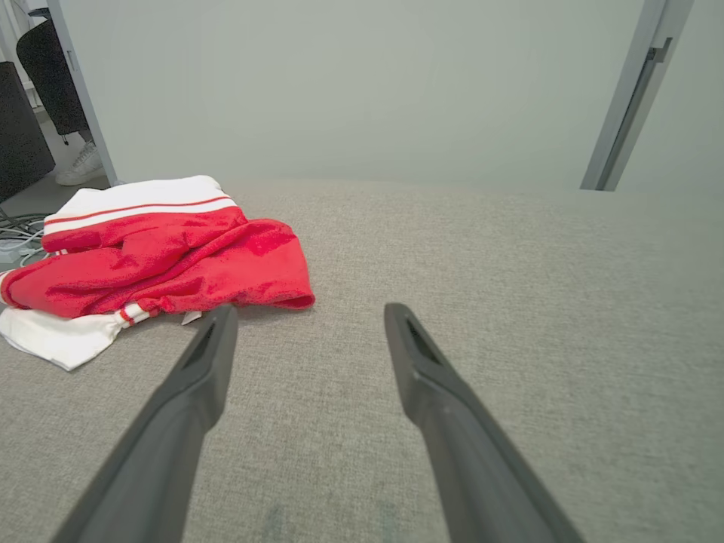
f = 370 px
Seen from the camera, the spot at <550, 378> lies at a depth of 20.7cm.
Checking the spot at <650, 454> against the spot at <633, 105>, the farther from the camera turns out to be the spot at <633, 105>.
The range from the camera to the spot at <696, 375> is 21.0cm.
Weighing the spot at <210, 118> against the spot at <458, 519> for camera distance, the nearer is the spot at <458, 519>.
